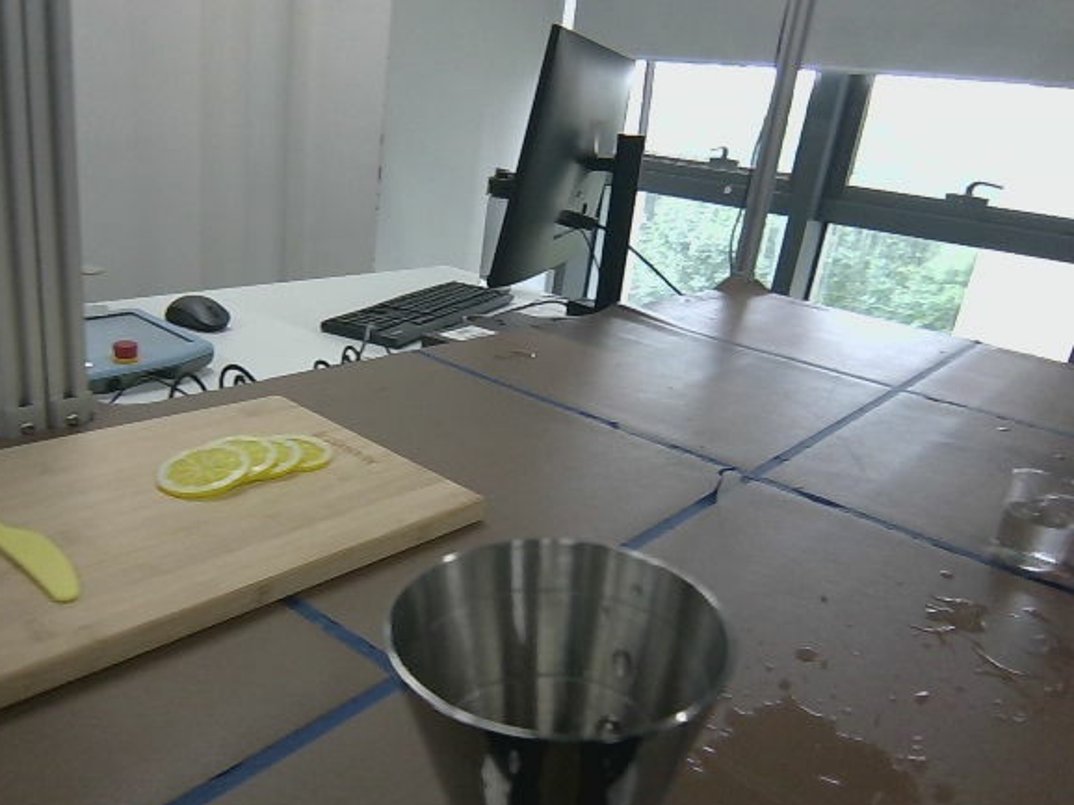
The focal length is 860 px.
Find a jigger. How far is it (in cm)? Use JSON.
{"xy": [550, 776], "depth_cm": 16.1}
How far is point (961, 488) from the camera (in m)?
0.730
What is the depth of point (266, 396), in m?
0.757
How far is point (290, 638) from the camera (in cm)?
44.2
